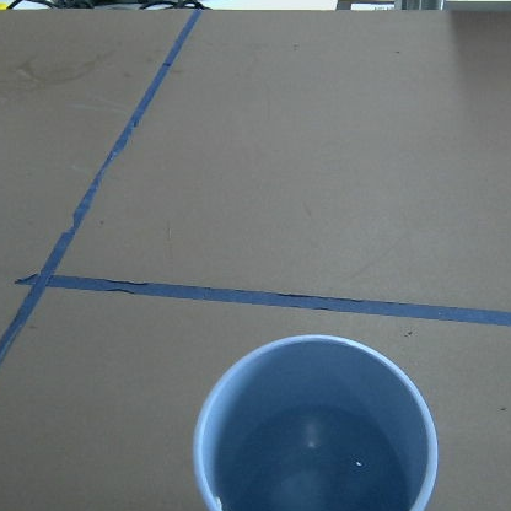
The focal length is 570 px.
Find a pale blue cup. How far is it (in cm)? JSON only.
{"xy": [315, 439], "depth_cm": 25.1}
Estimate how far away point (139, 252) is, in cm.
39.1
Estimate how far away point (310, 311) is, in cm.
34.8
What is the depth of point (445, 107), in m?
0.49
